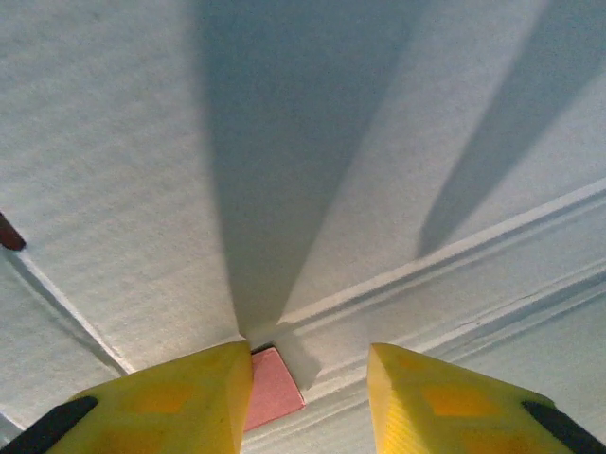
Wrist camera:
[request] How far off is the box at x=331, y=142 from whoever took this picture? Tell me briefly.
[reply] Its depth is about 0.076 m.
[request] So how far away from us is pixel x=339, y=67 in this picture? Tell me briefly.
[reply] It's 0.071 m away.
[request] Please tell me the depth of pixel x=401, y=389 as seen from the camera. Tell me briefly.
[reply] Depth: 0.066 m.
